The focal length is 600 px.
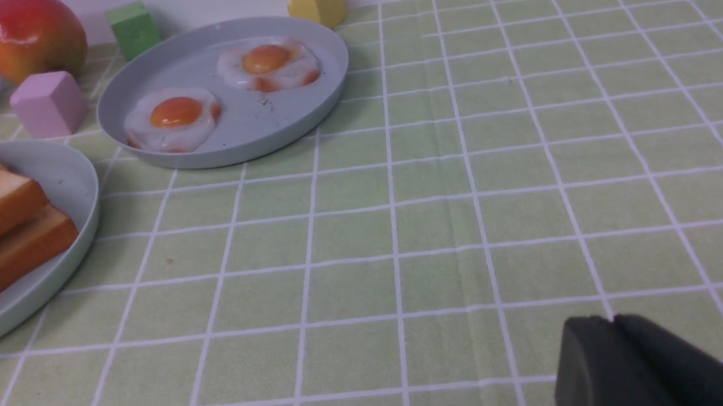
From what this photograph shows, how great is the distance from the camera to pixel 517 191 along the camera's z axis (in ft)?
1.114

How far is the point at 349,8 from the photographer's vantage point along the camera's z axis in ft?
1.791

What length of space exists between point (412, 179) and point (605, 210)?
0.109 meters

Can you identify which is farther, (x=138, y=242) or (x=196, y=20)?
(x=196, y=20)

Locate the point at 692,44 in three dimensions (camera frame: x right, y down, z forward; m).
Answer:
(0.231, -0.111, 0.420)

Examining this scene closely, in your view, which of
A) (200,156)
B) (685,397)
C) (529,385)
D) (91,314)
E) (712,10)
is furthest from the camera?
(712,10)

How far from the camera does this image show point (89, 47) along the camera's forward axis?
0.567 metres

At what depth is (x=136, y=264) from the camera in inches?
13.42

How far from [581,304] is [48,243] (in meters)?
0.291

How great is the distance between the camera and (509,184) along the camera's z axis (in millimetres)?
344

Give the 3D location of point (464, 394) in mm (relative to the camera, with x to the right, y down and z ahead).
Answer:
(44, 82, 253)

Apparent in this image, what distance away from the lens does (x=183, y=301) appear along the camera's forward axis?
0.316 metres

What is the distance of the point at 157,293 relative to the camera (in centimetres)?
32.3

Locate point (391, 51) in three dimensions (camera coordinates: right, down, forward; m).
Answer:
(0.024, -0.120, 0.477)

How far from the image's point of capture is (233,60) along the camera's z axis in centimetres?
48.4

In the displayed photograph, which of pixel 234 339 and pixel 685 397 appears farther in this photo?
pixel 234 339

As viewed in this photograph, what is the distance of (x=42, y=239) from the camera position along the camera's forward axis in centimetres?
34.3

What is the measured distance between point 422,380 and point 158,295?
0.151m

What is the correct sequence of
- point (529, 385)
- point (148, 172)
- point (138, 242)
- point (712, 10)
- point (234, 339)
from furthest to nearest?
point (712, 10) > point (148, 172) > point (138, 242) > point (234, 339) > point (529, 385)

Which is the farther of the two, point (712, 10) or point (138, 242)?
point (712, 10)

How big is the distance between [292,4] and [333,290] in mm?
299

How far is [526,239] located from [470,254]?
3.0 cm

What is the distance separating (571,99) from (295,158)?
18.5 centimetres
